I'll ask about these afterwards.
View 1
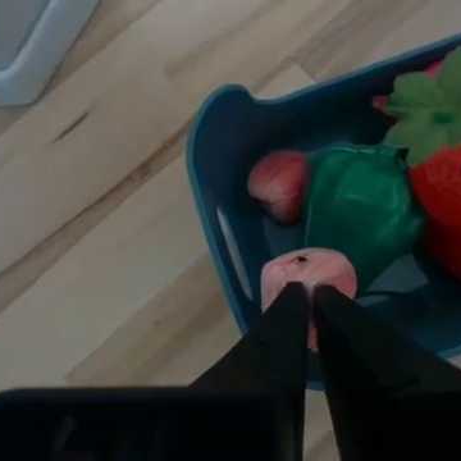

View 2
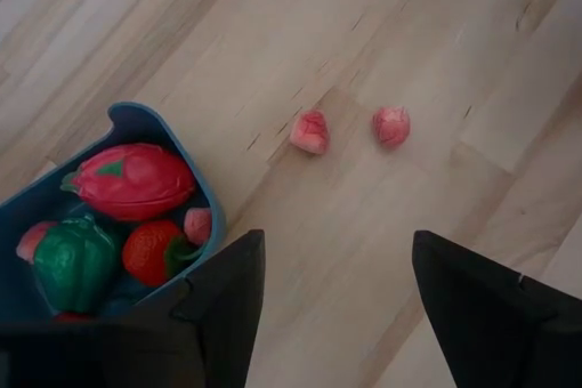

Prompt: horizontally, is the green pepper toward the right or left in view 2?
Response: left

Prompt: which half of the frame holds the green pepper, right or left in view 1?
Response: right

